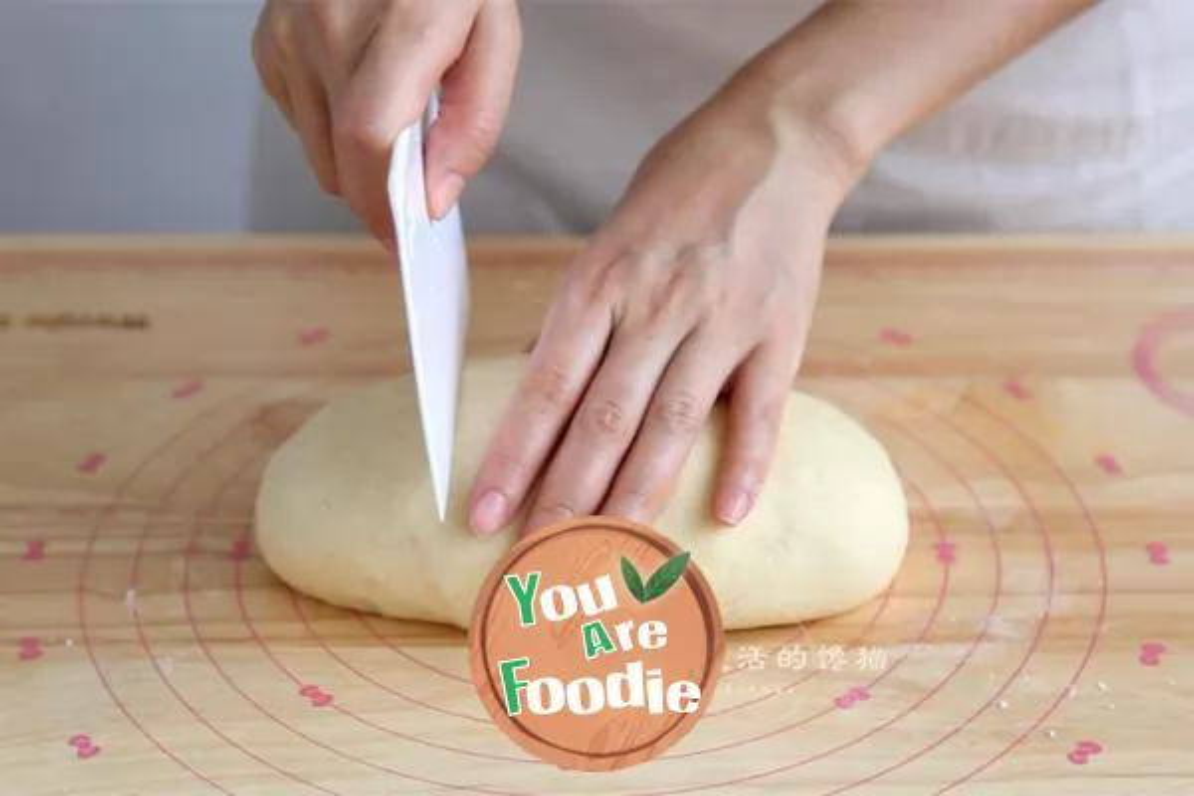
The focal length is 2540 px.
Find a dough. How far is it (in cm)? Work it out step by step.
Location: (442, 568)
Edges: (257, 502), (902, 526)
Apparent size = sqrt((902 - 257)^2 + (526 - 502)^2) = 645 px
True size: about 21.5 cm
Depth = focal length * true size / apparent size = 2540 * 21.5 / 645 = 84.7 cm
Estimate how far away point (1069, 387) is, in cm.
96.1
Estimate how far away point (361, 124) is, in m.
0.807
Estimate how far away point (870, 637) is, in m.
0.844
